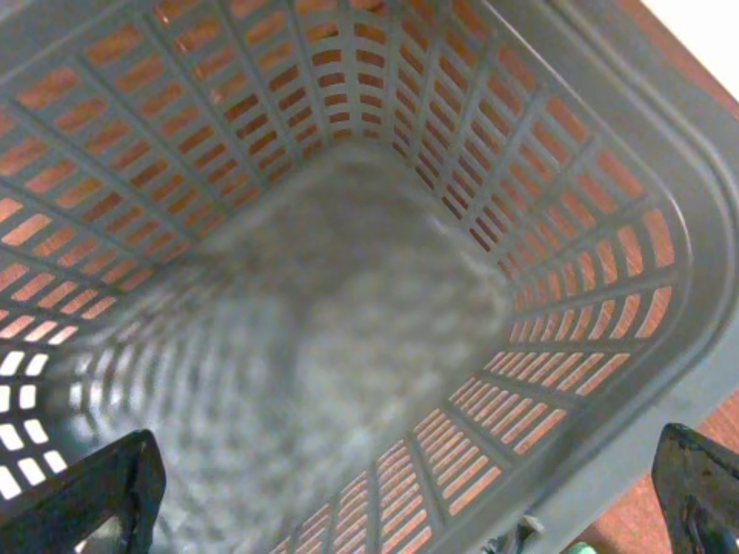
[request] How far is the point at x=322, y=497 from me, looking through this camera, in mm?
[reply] It's about 396 millimeters away.
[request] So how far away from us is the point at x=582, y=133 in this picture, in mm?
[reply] Its depth is about 224 millimeters.
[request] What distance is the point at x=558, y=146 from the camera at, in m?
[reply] I'd say 0.256 meters.
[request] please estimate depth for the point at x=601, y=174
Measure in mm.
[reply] I'd say 224 millimeters.
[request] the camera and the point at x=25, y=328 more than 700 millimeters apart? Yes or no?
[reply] no
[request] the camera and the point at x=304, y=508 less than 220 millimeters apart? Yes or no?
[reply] no
